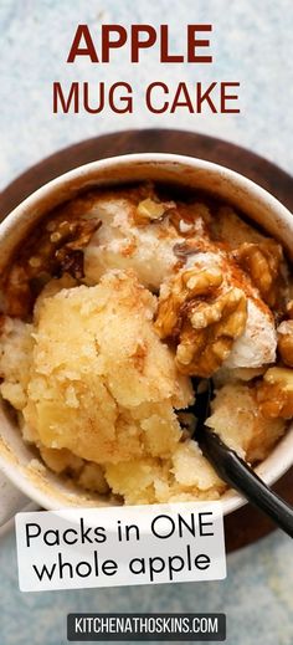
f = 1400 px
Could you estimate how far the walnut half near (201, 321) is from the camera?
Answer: 15.6 inches
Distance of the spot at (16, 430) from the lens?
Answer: 16.7 inches
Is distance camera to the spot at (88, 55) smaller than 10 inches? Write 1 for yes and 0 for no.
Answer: 0
